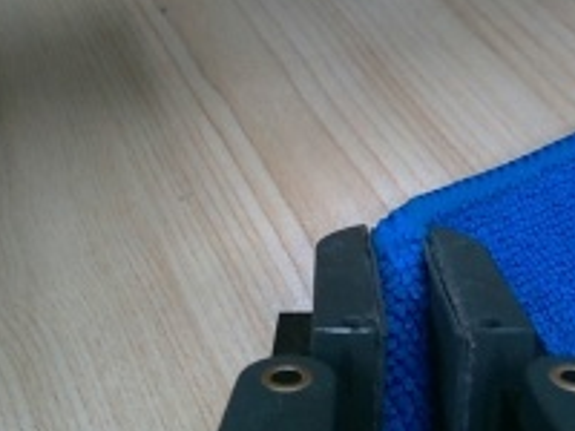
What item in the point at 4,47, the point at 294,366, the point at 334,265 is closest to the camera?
the point at 294,366

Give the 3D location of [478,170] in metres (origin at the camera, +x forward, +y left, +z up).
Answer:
(0.139, -0.044, 0.010)

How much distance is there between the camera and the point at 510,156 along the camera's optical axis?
0.465 ft

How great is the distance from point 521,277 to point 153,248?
8.0 cm

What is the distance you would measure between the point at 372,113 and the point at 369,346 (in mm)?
90

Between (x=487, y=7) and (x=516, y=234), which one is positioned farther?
(x=487, y=7)

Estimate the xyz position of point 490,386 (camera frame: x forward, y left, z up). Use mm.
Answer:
(72, -24, -20)

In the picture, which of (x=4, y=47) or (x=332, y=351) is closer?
(x=332, y=351)

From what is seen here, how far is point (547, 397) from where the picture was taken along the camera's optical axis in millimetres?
62

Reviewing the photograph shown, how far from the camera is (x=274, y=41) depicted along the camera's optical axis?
6.78 inches

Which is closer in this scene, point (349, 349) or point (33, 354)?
point (349, 349)

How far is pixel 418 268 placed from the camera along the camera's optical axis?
10.4 centimetres

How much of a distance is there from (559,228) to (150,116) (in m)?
0.103

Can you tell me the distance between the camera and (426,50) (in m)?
0.163

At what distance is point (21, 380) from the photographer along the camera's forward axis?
0.428 ft

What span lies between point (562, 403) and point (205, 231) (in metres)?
0.096

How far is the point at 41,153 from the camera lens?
0.162 metres

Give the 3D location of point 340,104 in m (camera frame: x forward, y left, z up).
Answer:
(0.158, -0.014, 0.028)

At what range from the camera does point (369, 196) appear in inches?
5.60

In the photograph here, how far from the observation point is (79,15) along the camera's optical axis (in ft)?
0.618

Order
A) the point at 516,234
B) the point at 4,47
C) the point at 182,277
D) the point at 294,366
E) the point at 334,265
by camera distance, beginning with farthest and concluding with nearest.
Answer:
the point at 4,47
the point at 182,277
the point at 516,234
the point at 334,265
the point at 294,366
